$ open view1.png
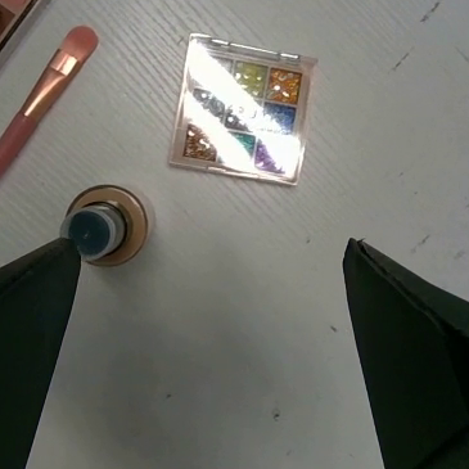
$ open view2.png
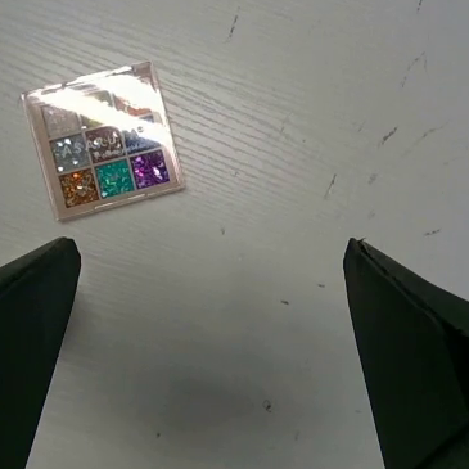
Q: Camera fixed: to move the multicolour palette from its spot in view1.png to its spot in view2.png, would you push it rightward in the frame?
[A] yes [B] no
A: [B] no
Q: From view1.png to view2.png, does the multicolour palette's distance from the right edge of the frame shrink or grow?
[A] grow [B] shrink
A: [A] grow
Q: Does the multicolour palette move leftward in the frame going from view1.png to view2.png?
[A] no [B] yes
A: [B] yes
